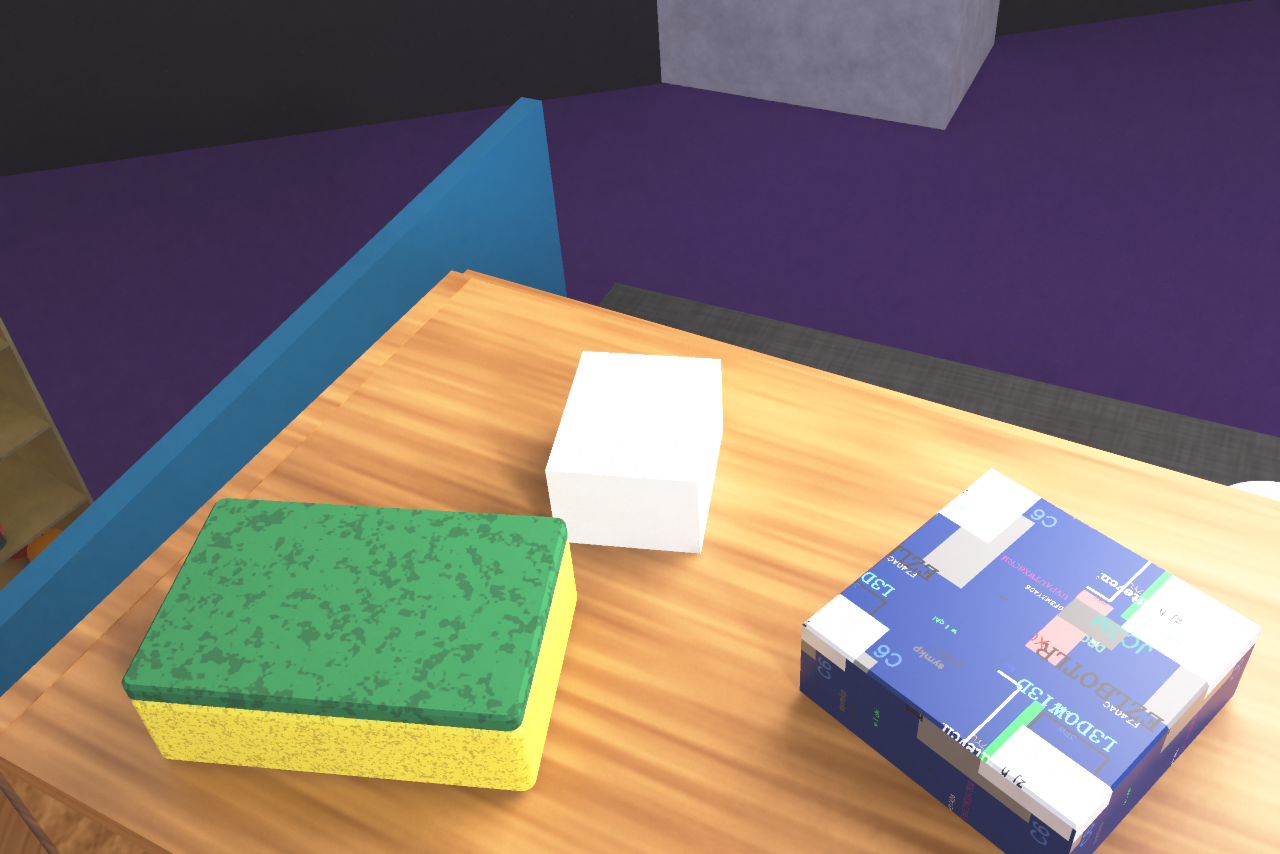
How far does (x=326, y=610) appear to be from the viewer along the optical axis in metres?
0.32

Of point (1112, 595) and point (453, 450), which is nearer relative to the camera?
point (1112, 595)

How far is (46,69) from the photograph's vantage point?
10.008ft

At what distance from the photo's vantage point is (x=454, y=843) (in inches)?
11.91

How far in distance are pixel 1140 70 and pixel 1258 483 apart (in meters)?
2.81

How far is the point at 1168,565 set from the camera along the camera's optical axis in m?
0.35

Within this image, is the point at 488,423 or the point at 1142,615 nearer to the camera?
the point at 1142,615

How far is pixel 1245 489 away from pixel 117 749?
24.96 inches

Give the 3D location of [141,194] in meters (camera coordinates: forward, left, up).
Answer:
(3.102, 1.209, 0.564)

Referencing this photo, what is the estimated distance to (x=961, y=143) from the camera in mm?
3033

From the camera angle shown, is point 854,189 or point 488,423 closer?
point 488,423

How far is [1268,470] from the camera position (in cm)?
94.1

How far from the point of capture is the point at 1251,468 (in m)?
0.94

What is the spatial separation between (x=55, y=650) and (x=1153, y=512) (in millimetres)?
310

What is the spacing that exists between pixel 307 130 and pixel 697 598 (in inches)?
123.77

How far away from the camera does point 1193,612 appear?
0.995 ft

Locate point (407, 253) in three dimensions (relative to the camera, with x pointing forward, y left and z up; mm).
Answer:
(956, 174, 130)
